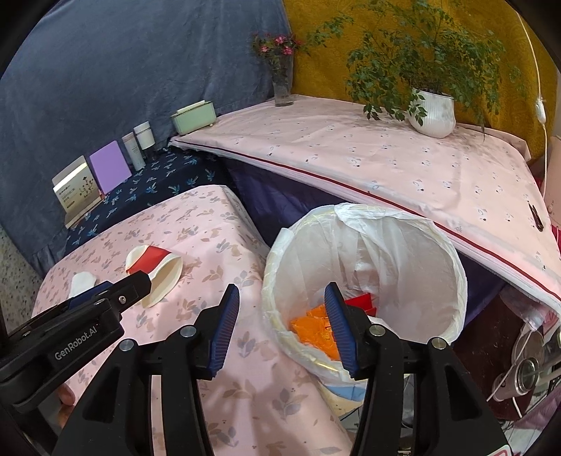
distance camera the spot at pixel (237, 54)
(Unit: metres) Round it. 0.82 metres
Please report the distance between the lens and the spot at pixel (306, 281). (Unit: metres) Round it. 0.36 metres
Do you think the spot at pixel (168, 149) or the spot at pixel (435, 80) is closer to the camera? the spot at pixel (435, 80)
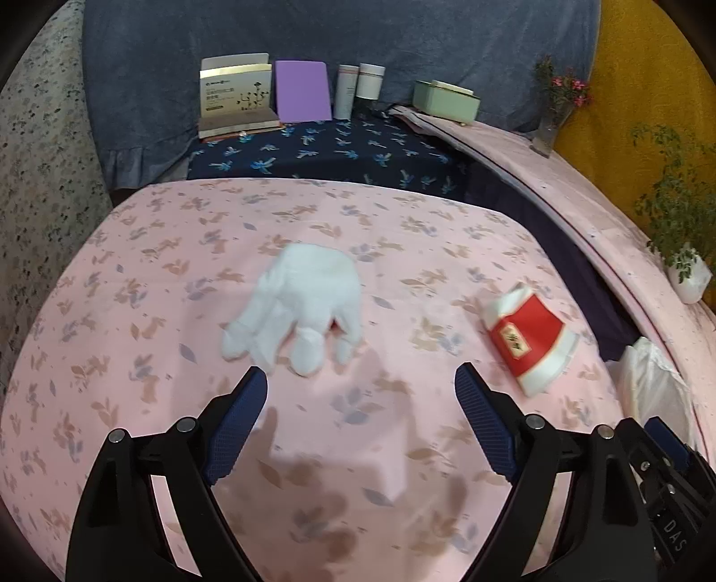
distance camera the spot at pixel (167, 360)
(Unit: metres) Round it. 0.16 metres
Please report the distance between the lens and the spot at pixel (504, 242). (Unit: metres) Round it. 0.34 metres
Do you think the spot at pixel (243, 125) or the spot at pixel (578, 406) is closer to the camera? the spot at pixel (578, 406)
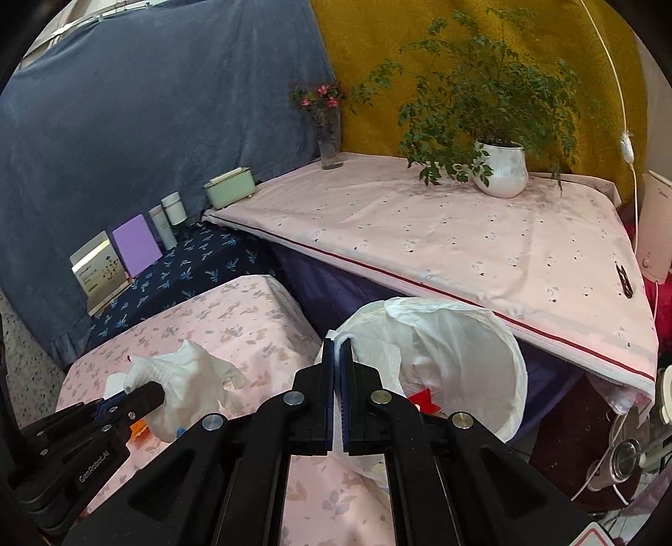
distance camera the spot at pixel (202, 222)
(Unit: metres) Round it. 1.02 metres
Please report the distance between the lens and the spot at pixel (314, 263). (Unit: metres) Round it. 0.83 metres
